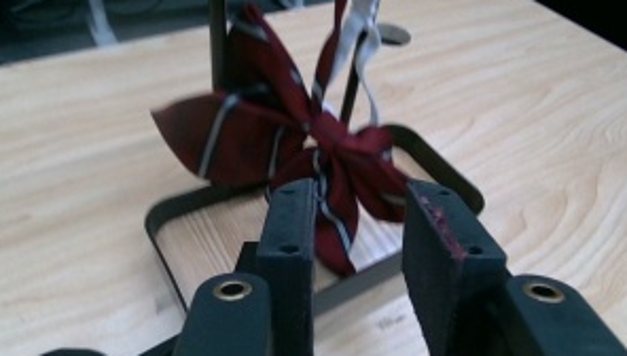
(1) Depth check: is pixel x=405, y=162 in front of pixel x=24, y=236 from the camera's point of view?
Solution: Nope.
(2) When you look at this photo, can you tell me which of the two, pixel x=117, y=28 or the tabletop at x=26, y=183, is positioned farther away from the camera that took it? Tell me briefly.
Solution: Pixel x=117, y=28 is the more distant one.
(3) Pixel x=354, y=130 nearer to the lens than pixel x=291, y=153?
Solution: Nope.
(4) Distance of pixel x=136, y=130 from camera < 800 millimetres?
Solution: Yep.
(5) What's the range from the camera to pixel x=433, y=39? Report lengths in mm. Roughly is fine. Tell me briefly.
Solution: Estimated at 504 millimetres.
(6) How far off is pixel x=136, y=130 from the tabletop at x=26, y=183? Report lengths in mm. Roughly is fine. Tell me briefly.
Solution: My estimate is 84 millimetres.
